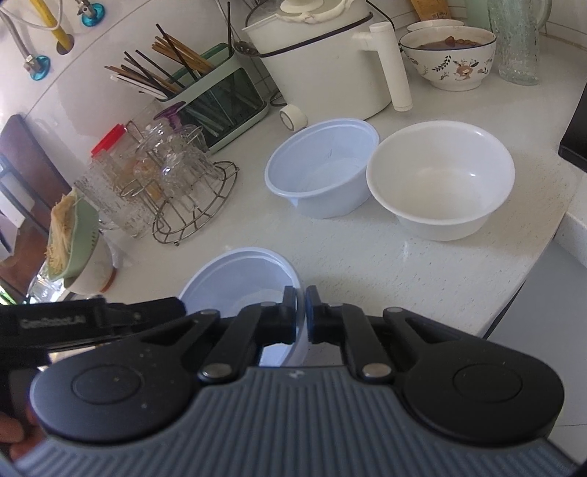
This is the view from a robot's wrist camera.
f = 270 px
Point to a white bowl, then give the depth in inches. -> (440, 180), 9.0 inches
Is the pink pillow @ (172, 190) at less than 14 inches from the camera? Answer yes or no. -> There isn't a pink pillow in this view.
